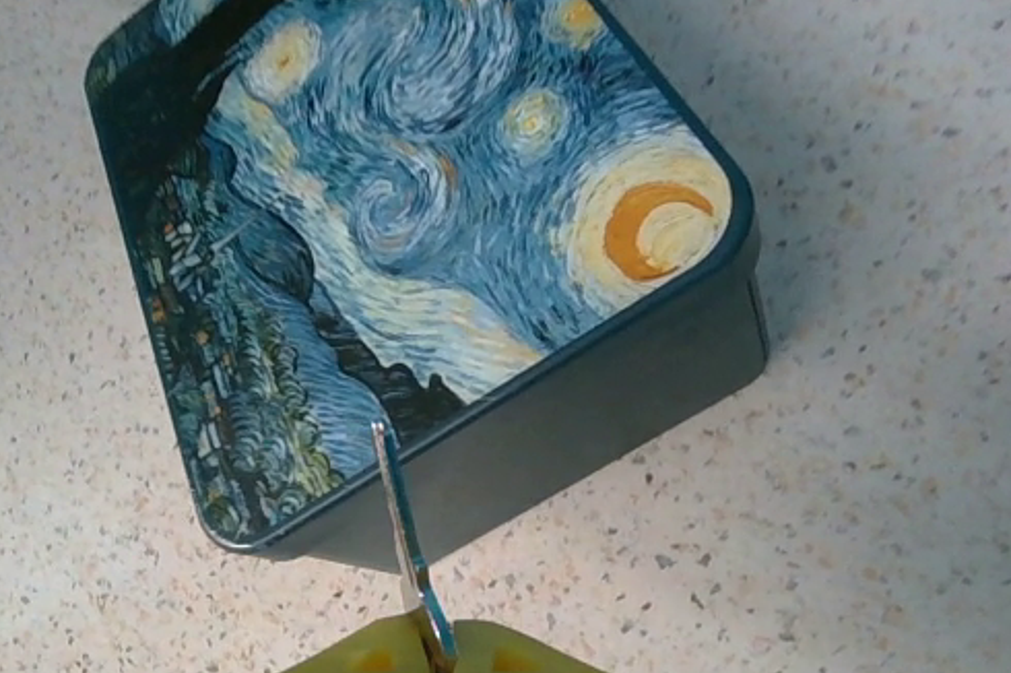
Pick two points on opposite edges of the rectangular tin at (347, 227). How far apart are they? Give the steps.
Physical size ≈ 12.7 cm
Endpoints: (152, 339), (644, 60)
Apparent size = √((644 − 152)² + (339 − 60)²) = 566 px
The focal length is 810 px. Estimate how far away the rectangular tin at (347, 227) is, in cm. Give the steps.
Distance = focal length × physical size ÷ apparent size = 810 × 12.7 ÷ 566 = 18.2 cm
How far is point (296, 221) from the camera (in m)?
0.186
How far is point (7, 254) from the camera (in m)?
0.361
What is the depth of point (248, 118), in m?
0.205
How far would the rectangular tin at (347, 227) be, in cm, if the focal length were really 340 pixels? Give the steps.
Distance = focal length × physical size ÷ apparent size = 340 × 12.7 ÷ 566 = 7.6 cm
